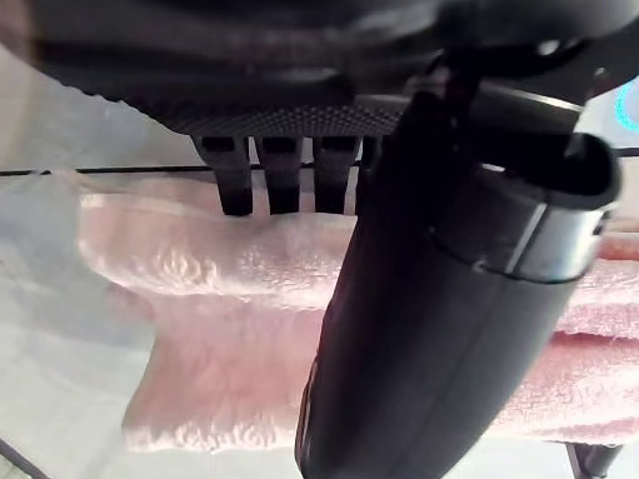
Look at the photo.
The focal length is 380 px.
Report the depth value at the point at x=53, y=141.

Close to 11.5 in.

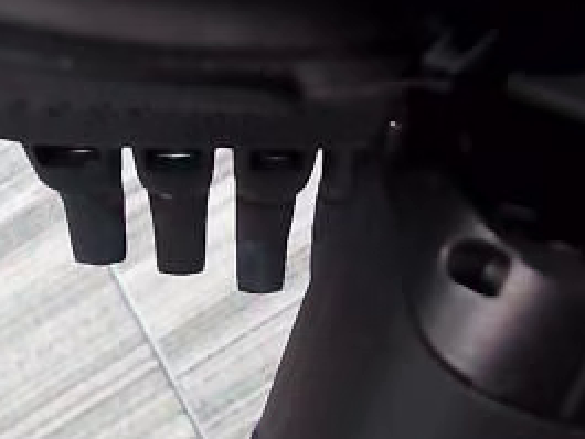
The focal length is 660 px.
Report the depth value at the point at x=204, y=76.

Close to 2.4 in.

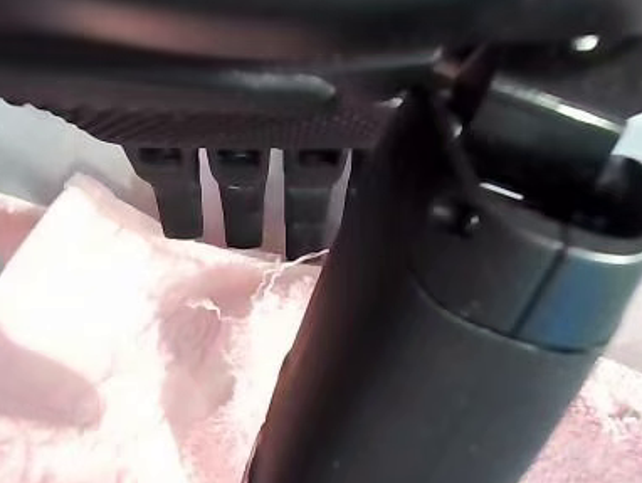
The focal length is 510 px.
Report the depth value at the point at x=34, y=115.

Close to 10.8 in.

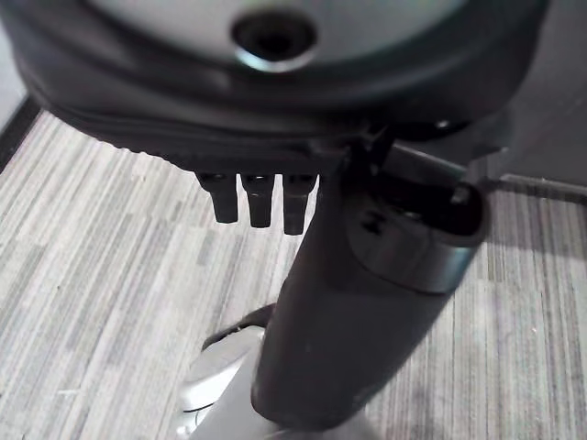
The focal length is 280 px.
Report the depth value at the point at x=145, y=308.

Close to 24.1 in.

